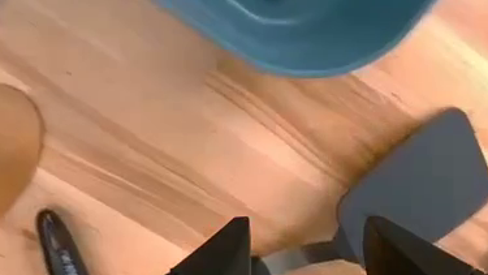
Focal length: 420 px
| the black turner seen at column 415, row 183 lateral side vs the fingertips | Right |
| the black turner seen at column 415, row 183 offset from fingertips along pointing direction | 5.8 in |
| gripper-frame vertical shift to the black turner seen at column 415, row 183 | 2.0 in down |
